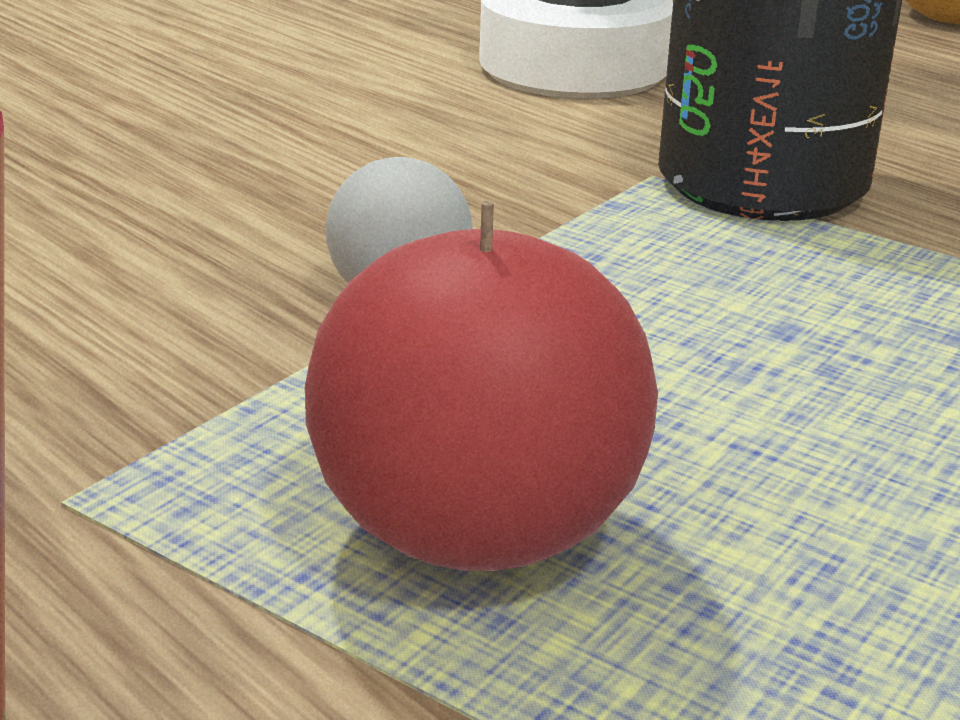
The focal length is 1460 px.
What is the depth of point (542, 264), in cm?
29.5
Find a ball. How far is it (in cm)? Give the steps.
Pixel: (390, 211)
Edges: (326, 237), (453, 181)
Apparent span = √((453 - 326)² + (237 - 181)²) = 139 px
True span ≈ 3.9 cm
Depth = focal length · true span / apparent span = 1460 · 3.9 / 139 = 41.0 cm
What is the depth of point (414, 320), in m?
0.28
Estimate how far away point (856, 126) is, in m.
0.48
